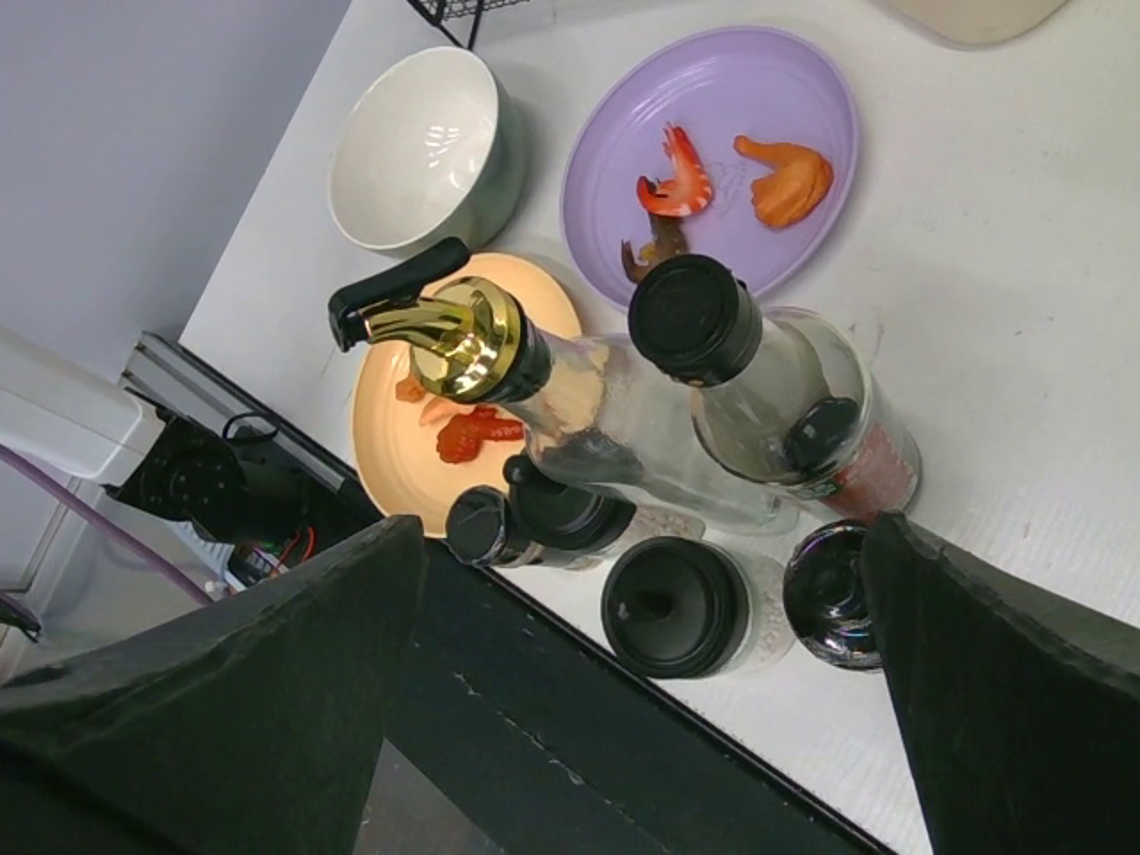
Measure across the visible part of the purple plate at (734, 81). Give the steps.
Actual span ≈ 19.3 cm
Edge pixels: (565, 177), (855, 151)
Span in pixels = √((855 - 565)² + (177 - 151)²) = 291 px
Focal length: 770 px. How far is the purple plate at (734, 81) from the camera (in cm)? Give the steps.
Distance from the camera = focal length × actual span / span in pixels = 770 × 19.3 / 291 = 51.1 cm
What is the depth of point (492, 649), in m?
0.496
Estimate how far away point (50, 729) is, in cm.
5.7
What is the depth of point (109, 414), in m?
0.458
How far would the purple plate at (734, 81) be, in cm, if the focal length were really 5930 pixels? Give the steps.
Distance from the camera = focal length × actual span / span in pixels = 5930 × 19.3 / 291 = 393.3 cm
